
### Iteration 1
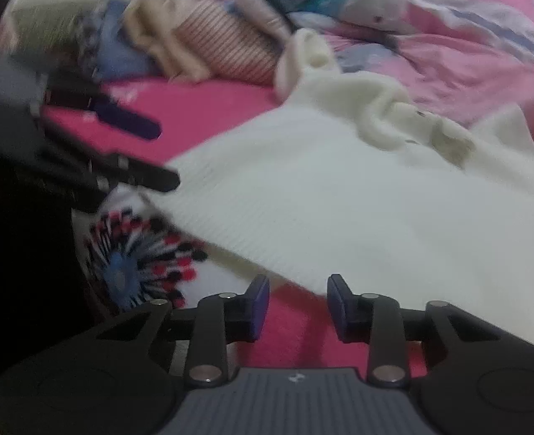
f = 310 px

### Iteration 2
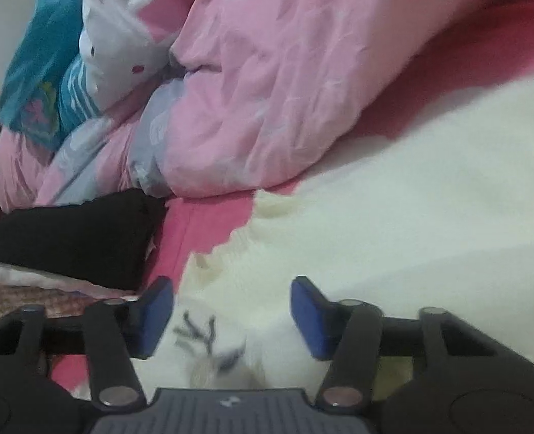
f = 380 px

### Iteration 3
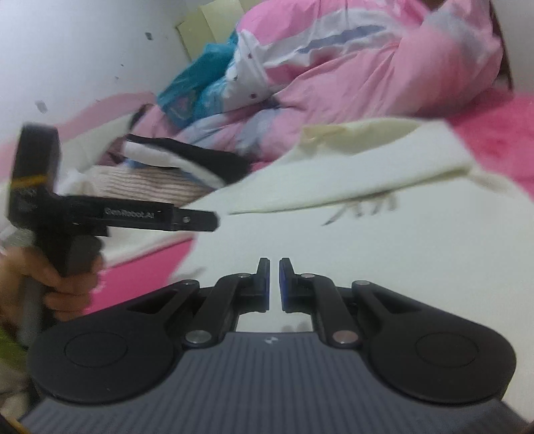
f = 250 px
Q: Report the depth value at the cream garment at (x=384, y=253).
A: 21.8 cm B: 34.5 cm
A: A: 21.8 cm
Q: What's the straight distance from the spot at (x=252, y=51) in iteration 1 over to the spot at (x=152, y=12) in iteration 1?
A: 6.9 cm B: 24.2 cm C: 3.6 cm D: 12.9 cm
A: B: 24.2 cm
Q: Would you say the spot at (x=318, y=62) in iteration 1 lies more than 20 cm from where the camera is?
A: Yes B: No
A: A: Yes
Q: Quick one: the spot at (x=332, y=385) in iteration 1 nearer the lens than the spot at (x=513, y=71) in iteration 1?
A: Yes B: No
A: A: Yes
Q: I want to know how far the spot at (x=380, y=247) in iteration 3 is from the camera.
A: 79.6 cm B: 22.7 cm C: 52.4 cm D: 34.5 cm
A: B: 22.7 cm
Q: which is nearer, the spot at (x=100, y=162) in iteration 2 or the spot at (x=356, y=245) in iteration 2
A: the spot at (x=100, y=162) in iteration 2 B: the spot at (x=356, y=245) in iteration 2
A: B: the spot at (x=356, y=245) in iteration 2
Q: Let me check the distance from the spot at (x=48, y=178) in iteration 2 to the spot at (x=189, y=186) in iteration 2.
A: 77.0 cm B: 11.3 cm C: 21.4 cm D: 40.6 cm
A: D: 40.6 cm
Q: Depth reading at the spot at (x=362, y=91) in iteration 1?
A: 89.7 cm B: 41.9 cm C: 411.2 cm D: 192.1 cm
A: B: 41.9 cm
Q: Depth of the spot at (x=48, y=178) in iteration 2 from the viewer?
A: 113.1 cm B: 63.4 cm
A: B: 63.4 cm
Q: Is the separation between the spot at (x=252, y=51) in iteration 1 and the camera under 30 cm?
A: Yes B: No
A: B: No
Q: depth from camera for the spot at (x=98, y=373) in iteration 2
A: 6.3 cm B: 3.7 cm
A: A: 6.3 cm
